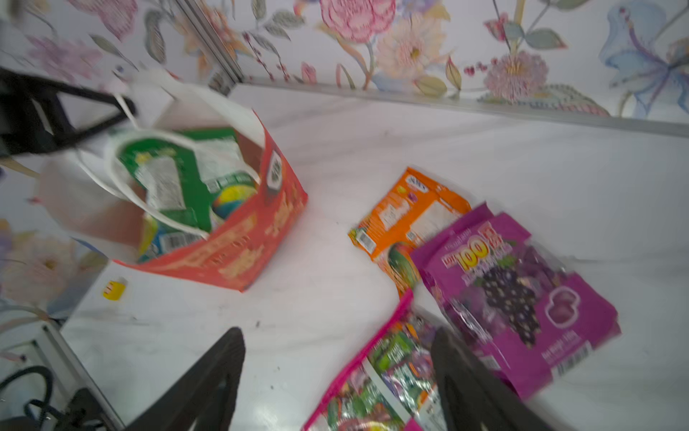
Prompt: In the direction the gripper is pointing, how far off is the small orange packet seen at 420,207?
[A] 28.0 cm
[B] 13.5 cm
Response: A

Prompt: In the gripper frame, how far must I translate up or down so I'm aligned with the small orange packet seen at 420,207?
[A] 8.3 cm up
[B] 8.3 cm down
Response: B

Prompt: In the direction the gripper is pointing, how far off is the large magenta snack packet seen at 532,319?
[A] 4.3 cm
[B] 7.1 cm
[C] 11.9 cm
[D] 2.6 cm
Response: C

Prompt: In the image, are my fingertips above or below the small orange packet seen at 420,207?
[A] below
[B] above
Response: A

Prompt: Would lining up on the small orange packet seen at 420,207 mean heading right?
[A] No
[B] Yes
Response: B

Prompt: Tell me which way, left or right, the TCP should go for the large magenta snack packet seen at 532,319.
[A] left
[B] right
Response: B

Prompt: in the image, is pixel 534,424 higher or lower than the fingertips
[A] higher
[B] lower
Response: B

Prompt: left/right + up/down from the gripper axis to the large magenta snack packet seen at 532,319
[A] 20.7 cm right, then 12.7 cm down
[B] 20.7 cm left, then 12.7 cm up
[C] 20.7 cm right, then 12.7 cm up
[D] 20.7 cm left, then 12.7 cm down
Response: A

